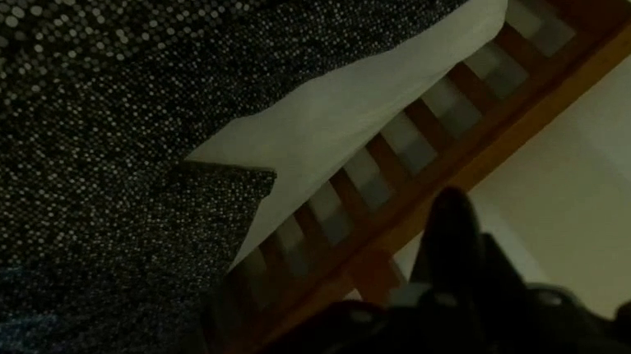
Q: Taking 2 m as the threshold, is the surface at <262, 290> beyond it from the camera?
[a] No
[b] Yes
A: a
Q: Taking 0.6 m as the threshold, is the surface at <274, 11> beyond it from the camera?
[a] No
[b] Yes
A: b
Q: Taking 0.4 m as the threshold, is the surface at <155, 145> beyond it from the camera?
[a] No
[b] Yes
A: b
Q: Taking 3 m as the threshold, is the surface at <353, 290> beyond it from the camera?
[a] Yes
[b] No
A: b
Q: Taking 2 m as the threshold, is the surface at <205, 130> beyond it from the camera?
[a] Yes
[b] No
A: b
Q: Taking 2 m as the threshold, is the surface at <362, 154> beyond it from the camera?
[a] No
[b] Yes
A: a
